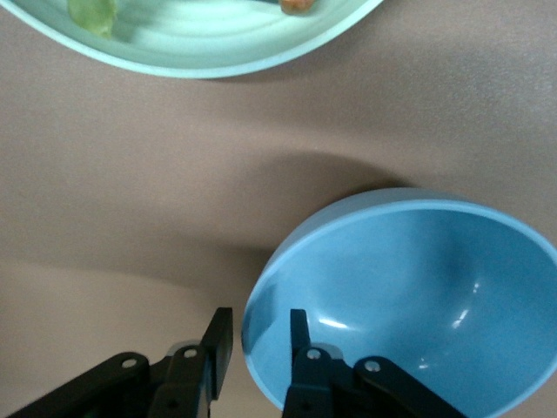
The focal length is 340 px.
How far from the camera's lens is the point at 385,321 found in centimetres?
19.7

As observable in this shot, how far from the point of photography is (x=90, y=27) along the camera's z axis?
0.118m

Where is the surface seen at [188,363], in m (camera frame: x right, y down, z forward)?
(-0.031, 0.051, 0.113)

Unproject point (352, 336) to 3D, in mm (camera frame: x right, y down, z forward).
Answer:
(42, 73, 198)

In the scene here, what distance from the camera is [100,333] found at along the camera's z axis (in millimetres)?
220

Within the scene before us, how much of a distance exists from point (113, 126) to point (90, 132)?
1.2 centimetres

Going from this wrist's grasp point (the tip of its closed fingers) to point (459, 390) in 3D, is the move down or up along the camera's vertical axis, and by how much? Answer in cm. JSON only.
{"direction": "down", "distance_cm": 2.9}

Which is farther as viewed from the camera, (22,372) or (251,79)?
(22,372)

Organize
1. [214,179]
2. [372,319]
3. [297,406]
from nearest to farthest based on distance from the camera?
[297,406] < [214,179] < [372,319]

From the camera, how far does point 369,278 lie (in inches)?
7.42

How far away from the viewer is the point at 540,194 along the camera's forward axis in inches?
6.62

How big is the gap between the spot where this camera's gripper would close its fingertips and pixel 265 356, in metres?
0.010

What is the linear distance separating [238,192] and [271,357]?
0.082 m

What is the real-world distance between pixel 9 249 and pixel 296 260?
165mm

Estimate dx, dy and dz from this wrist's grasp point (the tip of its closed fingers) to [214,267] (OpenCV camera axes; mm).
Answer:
(-28, -31, 30)

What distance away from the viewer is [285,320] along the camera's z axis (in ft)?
0.586

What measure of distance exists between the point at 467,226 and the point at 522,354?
0.207 ft

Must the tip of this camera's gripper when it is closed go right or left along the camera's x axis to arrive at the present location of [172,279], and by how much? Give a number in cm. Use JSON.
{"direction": "left", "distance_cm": 5.4}

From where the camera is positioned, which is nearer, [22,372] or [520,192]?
[520,192]

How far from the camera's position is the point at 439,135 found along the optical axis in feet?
0.515

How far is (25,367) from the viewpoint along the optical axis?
0.237 meters

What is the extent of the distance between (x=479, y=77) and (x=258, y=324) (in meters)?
0.145

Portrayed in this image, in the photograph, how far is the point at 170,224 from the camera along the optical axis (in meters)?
0.182

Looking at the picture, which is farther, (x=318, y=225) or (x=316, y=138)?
(x=316, y=138)

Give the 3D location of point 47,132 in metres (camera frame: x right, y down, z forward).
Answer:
(-0.113, -0.039, 0.162)

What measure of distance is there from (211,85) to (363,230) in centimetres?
10.2

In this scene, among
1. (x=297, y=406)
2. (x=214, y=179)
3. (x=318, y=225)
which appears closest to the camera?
(x=297, y=406)
